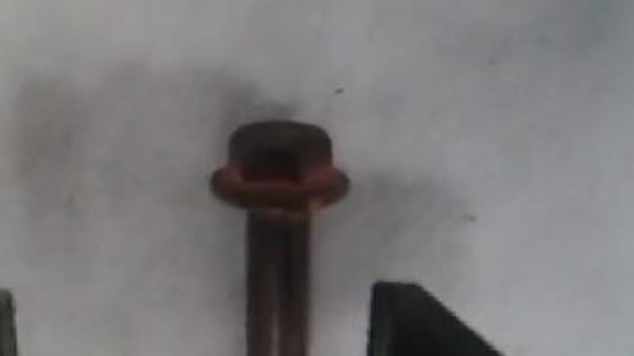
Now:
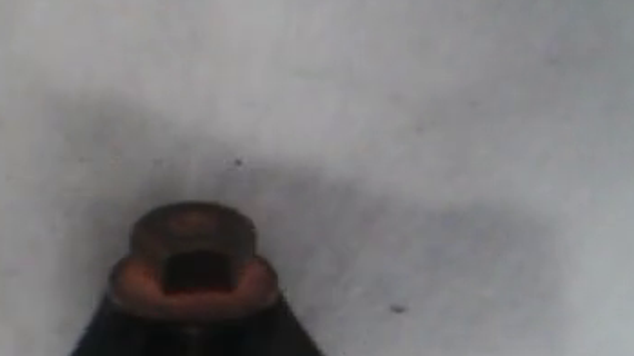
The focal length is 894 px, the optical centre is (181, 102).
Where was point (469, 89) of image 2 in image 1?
[529, 32]
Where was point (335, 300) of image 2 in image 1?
[417, 210]
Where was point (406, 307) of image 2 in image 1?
[475, 216]
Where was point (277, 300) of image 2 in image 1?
on the gripper
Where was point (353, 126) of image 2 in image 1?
[433, 61]
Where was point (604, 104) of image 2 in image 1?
out of view
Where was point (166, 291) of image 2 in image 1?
moved
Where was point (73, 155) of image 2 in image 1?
[205, 80]
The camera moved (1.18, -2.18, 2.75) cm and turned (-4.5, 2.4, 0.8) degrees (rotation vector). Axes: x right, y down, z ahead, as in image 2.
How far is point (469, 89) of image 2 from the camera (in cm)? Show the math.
Match in image 1: (529, 32)
Lens distortion: small
With the camera's turn undone = (529, 32) rotated by (4.5, -2.4, -0.8) degrees = (488, -42)
Disparity in y = -42 - 89 = -131 px
Pixels from centre = -42 - 102 = -144 px
Depth = (focal length · move down - pixels from centre · move ahead) / disparity = (894 · (-2.18) - (-144) · 2.75) / (-131) = (-1948.92 - (-396)) / (-131) = -1552.92 / (-131) = 11.9 cm
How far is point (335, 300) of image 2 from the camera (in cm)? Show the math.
Match in image 1: (417, 210)
Lens distortion: small
With the camera's turn undone = (417, 210) rotated by (4.5, -2.4, -0.8) degrees = (377, 136)
Disparity in y = 136 - 300 = -164 px
Pixels from centre = 136 - 102 = 34 px
Depth = (focal length · move down - pixels from centre · move ahead) / disparity = (894 · (-2.18) - 34 · 2.75) / (-164) = (-1948.92 - 93.5) / (-164) = -2042.42 / (-164) = 12.5 cm
